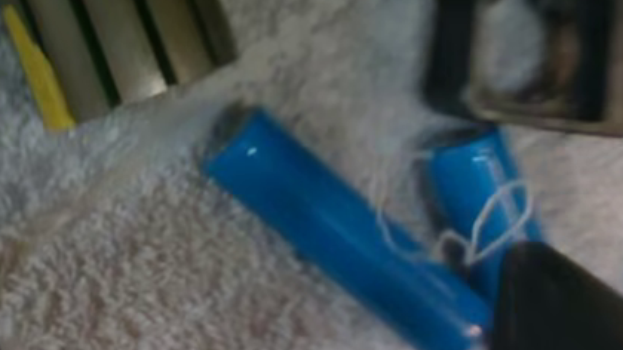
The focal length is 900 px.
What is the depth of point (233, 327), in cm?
19.3
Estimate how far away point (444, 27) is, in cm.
19.6
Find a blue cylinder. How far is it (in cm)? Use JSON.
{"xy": [266, 169], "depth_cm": 18.0}
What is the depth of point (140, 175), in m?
0.19
